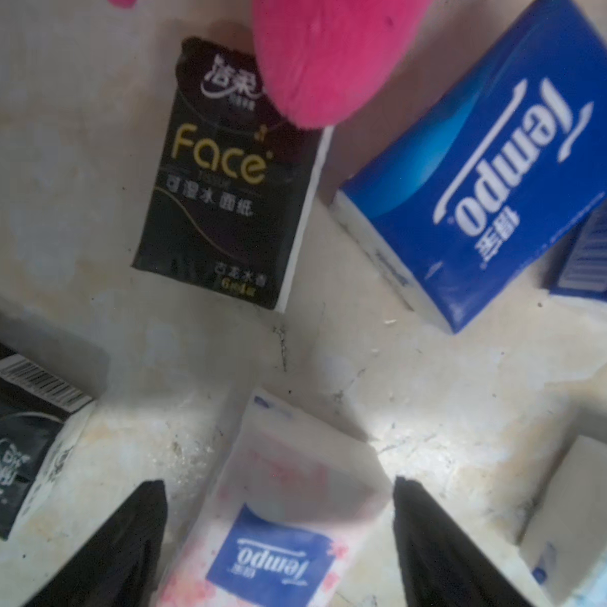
fingertip approach offset of the black packet at (231,183) (centimeters) = 4
the pink-and-white packet at (277,526) distance from lens (centimeters) = 10
Cam view up-or-down from the gripper's centerline for the black packet at (231,183) = up
